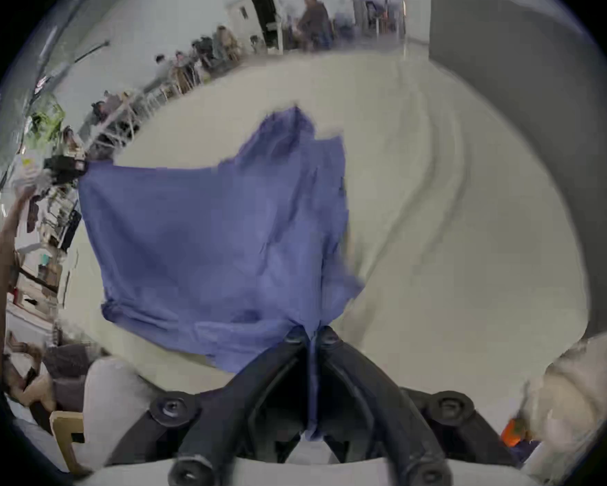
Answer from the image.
Q: Find the distance between the spot at pixel [439, 132] and the camera.
A: 33.9 cm.
Q: Would you say the spot at pixel [347, 95] or the spot at pixel [391, 114] is farther from the camera?
A: The spot at pixel [347, 95].
Q: How far off is the spot at pixel [439, 130] from whoever took this picture?
A: 34.0 cm.
